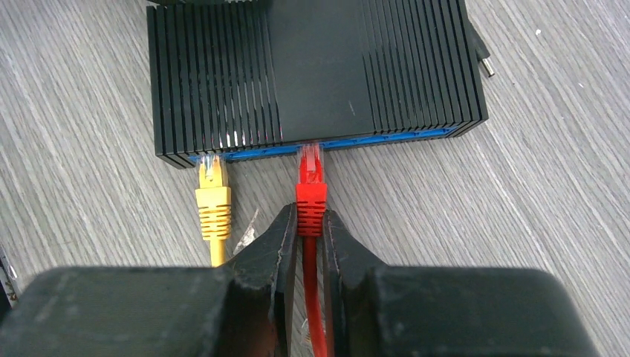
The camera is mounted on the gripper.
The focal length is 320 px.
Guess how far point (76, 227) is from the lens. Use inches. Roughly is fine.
6 inches from the camera.
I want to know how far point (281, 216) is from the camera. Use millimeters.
That's 131 millimeters.
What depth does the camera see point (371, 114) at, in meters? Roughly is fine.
Roughly 0.13 meters from the viewpoint.
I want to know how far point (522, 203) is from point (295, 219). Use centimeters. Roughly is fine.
Around 12 centimeters, point to point.
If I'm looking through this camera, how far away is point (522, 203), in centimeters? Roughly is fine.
I'd estimate 16 centimeters.
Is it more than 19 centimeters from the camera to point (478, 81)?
No.
